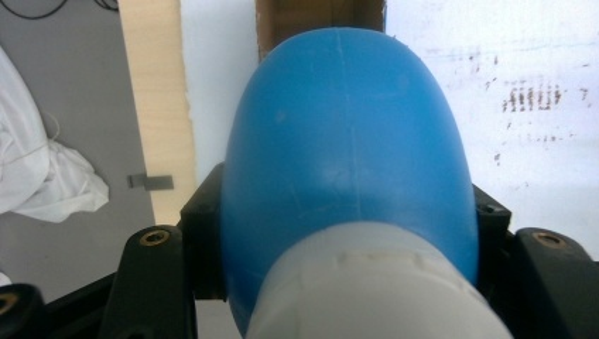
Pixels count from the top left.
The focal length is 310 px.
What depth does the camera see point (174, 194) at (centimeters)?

About 46.6cm from the camera.

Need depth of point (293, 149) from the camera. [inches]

Its depth is about 2.6in.

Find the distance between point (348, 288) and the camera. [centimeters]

Roughly 4.8cm from the viewpoint.

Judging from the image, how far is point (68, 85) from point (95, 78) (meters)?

Estimated: 0.106m.

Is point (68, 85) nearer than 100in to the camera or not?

yes

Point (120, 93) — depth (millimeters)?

Its depth is about 1116mm.

